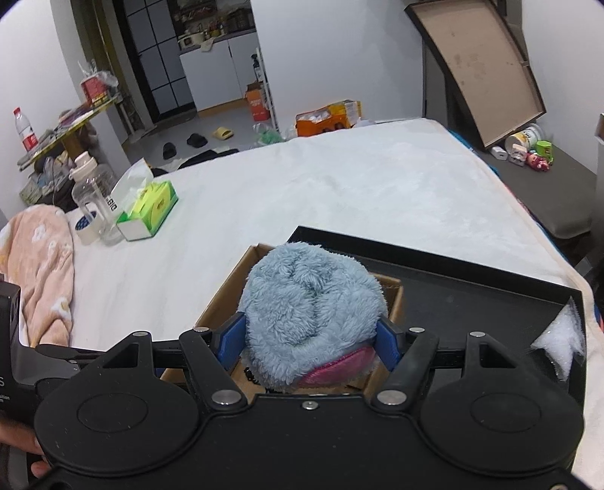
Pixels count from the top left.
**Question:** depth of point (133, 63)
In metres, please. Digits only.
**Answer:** 2.175

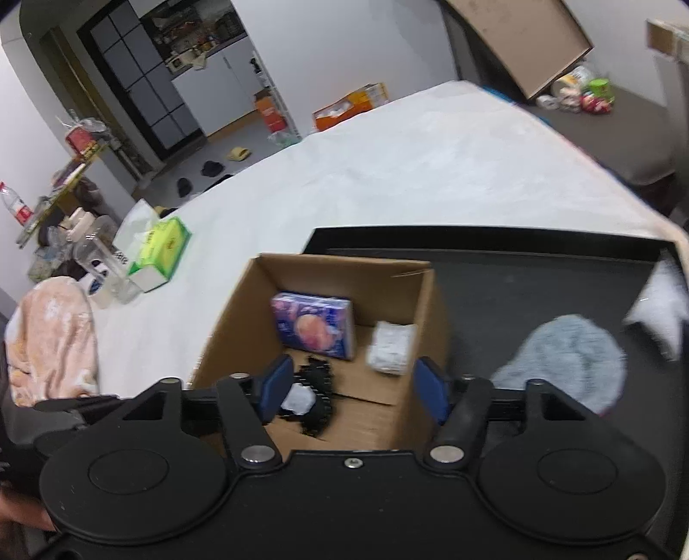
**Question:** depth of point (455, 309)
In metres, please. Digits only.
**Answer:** 0.292

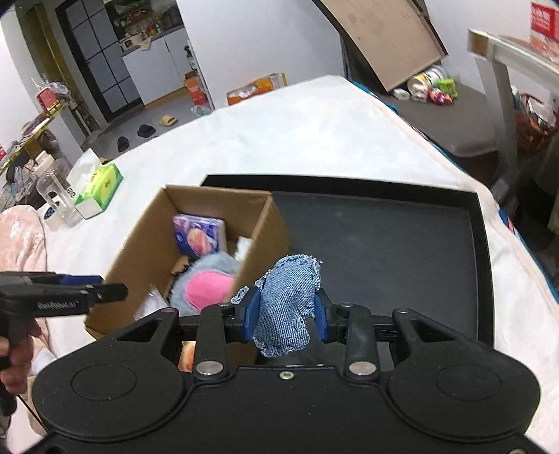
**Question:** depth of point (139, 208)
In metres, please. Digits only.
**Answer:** 0.485

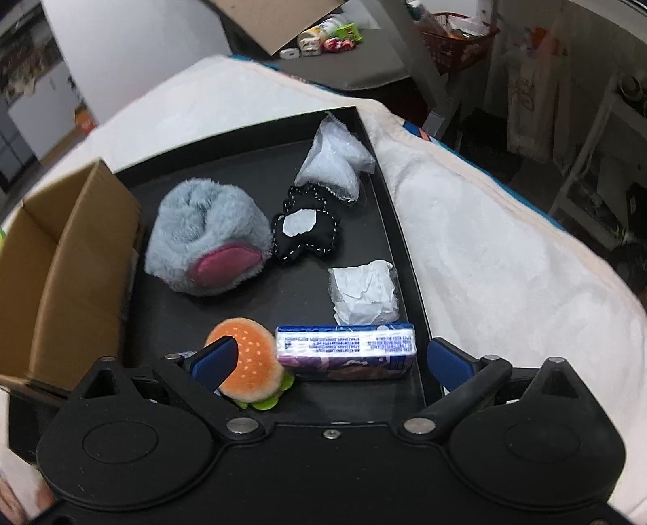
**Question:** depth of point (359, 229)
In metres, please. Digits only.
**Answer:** 0.243

